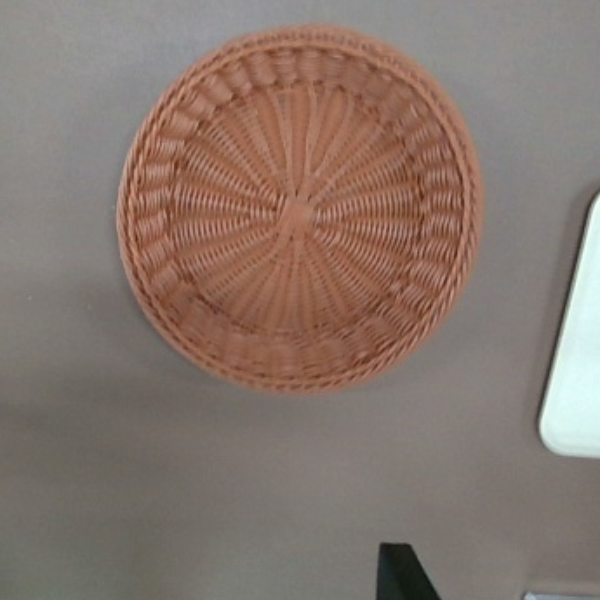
[request] What lateral correction lines the TCP up with the basket at column 300, row 207?
[reply] The lateral offset of the basket at column 300, row 207 from the gripper fingertips is 7.1 cm right.
[request] How far above or below the gripper's pointing line does the basket at column 300, row 207 sit in the in-hand camera?
[reply] Seen from the wrist camera, the basket at column 300, row 207 sits off the gripper axis vertically, at 9.3 cm up.
